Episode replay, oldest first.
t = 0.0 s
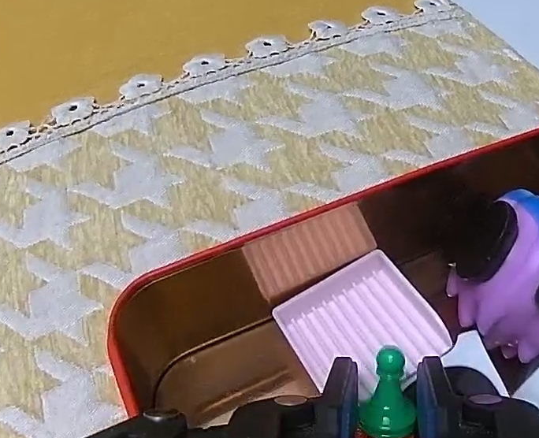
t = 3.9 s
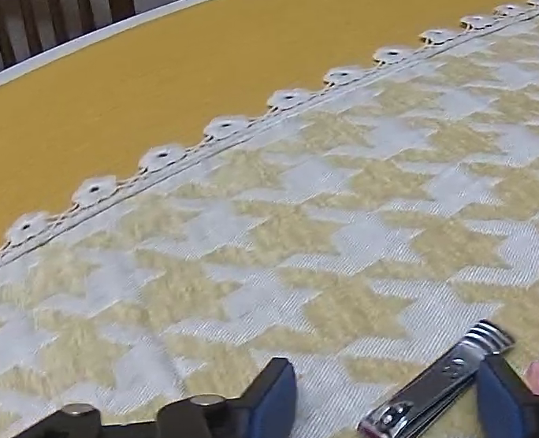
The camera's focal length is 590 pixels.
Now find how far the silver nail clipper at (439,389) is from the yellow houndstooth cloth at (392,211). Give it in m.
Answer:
about 0.084 m
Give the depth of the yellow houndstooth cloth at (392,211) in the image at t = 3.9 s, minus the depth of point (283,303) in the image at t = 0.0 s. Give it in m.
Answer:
0.032 m
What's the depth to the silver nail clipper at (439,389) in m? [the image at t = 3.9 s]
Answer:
about 0.155 m
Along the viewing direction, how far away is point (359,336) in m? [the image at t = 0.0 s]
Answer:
about 0.178 m
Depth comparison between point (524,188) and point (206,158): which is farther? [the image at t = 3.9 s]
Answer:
point (206,158)
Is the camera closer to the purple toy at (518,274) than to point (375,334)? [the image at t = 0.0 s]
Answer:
yes
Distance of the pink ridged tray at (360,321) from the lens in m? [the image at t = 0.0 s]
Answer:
about 0.181 m
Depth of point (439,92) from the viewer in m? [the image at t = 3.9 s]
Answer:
about 0.284 m
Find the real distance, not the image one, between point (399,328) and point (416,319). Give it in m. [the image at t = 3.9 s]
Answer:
about 0.006 m
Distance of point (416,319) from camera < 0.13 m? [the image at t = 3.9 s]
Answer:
no
